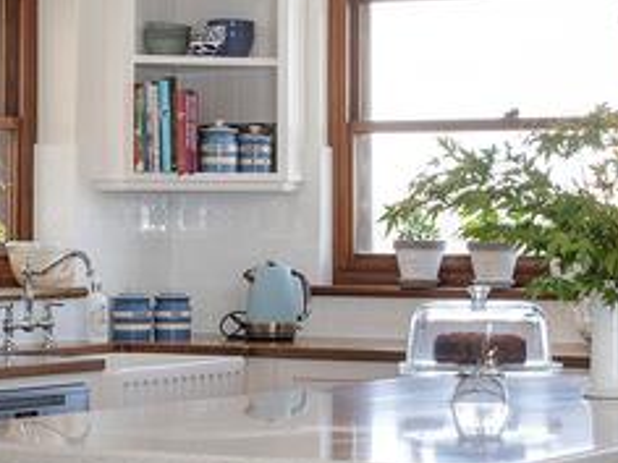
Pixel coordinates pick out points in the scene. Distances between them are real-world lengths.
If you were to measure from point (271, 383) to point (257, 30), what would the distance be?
131cm

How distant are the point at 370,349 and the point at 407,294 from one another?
0.57 m

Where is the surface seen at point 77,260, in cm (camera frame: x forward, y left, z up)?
(803, 76, -9)

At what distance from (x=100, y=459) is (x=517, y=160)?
58.1 inches

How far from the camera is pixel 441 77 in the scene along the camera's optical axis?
329 inches

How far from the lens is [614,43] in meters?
8.04

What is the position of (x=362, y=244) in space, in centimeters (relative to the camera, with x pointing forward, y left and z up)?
(845, -19, -5)

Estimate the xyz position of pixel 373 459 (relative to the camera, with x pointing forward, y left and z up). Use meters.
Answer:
(3.55, -0.09, -0.33)

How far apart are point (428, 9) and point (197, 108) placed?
0.86 meters

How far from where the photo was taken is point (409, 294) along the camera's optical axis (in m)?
8.11

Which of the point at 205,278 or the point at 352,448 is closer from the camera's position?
the point at 352,448

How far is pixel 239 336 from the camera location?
8.19m

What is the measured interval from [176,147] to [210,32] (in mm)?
408

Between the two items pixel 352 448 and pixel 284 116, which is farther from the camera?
pixel 284 116

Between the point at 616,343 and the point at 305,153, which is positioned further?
the point at 305,153

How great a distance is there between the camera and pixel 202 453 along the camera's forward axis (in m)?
3.62

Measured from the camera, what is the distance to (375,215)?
8377 mm

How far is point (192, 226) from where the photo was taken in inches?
334

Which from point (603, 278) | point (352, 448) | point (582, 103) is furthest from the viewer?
point (582, 103)

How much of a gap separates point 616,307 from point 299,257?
11.5 feet

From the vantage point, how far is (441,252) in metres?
8.13

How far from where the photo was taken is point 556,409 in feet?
15.1

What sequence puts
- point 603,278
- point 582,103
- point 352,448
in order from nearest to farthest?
point 352,448 < point 603,278 < point 582,103
